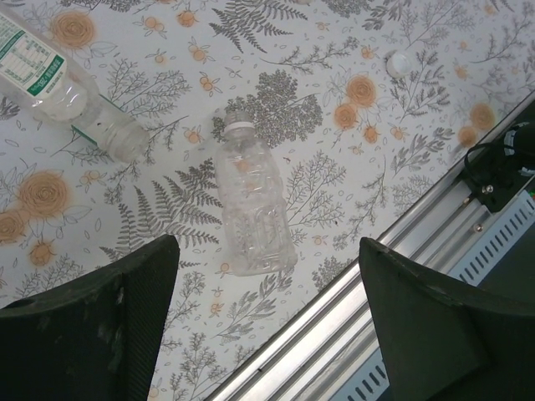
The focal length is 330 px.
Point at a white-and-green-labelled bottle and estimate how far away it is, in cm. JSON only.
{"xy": [58, 88], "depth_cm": 27.4}
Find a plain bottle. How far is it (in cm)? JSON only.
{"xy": [252, 209], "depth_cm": 35.5}
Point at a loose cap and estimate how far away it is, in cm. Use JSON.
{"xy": [399, 63], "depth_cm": 41.1}
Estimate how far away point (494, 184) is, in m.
0.419
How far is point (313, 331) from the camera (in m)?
0.355
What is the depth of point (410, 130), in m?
0.411
